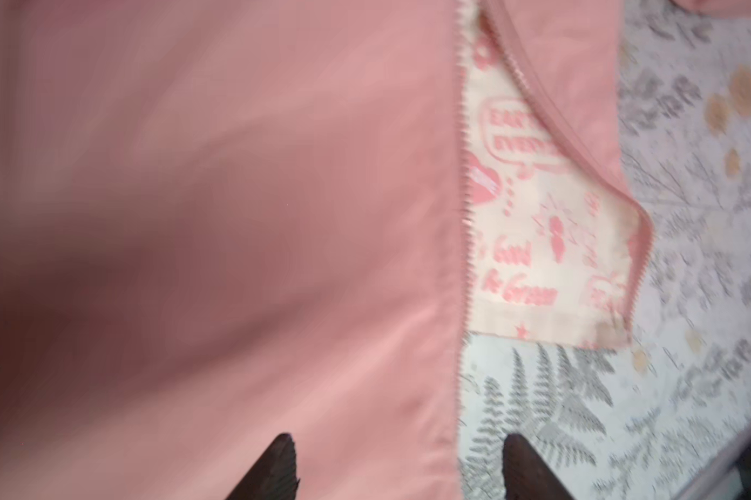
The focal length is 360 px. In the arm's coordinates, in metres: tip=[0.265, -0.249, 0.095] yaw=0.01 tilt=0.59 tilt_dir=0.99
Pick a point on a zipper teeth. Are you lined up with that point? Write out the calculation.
Zipper teeth: at (516, 72)
Spot straight below the gripper: (341, 370)
Offset right in the picture ~ 0.086 m
Offset up in the picture ~ 0.135 m
Picture right, in the arm's axes = (cos(yaw), sin(yaw)) = (cos(0.01), sin(0.01)) = (1.000, 0.010)
Picture up, in the arm's axes = (-sin(yaw), cos(yaw)) = (-0.010, 1.000)
Move = offset right * picture right + offset up * picture up = 0.086 * (1.000, 0.010) + 0.135 * (-0.010, 1.000) = (0.085, 0.136) m
New position = tip + move = (0.265, -0.249) + (0.085, 0.136) = (0.350, -0.113) m
Distance to move = sqrt(0.085**2 + 0.136**2) = 0.160 m
Lined up (within 0.02 m)? 0.160 >= 0.02, so no
